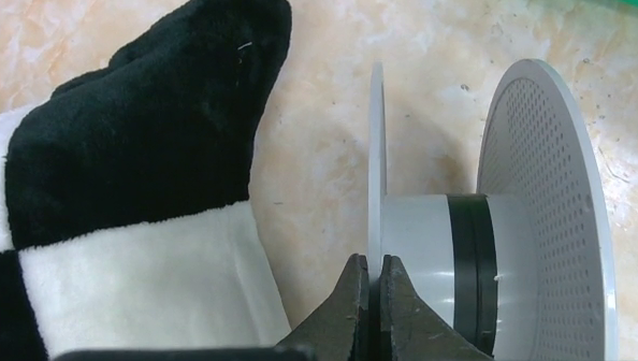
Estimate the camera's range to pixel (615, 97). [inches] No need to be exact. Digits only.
12
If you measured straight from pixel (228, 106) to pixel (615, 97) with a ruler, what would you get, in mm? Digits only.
251
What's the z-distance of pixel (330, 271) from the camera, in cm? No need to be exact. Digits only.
33
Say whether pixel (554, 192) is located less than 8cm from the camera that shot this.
No.
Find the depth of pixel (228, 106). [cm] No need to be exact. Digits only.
26
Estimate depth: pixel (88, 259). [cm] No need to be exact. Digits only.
20
